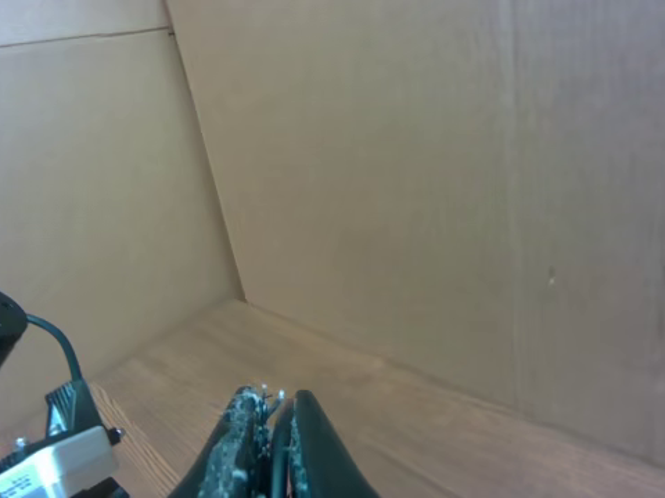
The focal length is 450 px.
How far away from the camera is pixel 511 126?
1.609 feet

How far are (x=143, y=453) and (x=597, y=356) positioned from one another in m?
0.666

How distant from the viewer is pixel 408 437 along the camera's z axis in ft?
2.120

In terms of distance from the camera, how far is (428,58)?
0.522 m

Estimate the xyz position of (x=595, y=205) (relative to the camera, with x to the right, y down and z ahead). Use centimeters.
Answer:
(25.7, -4.3, 47.0)

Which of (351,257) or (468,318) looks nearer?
(468,318)

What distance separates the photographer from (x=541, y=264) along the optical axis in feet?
1.752

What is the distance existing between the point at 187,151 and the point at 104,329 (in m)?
0.451

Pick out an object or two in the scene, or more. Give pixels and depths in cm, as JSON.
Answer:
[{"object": "plain cardboard wall", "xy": [401, 208], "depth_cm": 64.2}]

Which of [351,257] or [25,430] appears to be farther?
[25,430]

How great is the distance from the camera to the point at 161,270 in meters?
1.028

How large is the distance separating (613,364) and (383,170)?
13.89 inches

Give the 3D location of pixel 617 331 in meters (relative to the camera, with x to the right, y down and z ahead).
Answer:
(0.300, 0.088, 0.508)

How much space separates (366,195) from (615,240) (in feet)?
1.041

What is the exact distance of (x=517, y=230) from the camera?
0.536 meters

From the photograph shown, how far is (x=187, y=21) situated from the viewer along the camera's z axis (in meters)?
0.835

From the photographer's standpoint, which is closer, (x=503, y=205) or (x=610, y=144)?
(x=610, y=144)

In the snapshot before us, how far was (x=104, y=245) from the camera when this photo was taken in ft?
3.041
